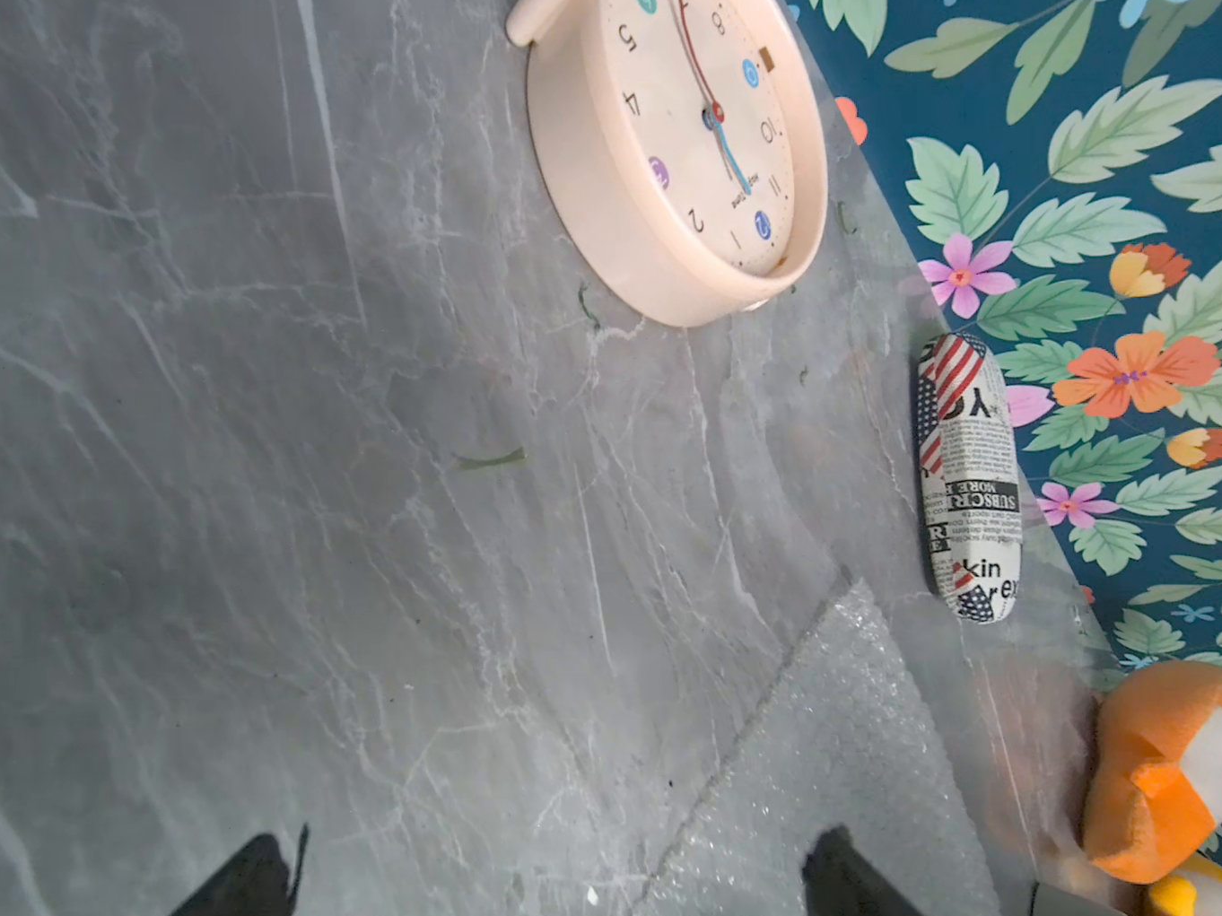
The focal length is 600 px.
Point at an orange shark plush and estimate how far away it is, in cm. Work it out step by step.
Location: (1182, 728)
Endpoints: (1164, 874), (1194, 662)
Size in the image = sqrt((1194 - 1164)**2 + (874 - 662)**2) = 214 px
Physical size ~ 15.9 cm
Distance = focal length * physical size / size in the image = 600 * 15.9 / 214 = 44.6 cm
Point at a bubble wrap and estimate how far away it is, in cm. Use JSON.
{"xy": [834, 754], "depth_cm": 27.8}
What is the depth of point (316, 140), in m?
0.16
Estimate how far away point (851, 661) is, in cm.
29.6
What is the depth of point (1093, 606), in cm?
60.7
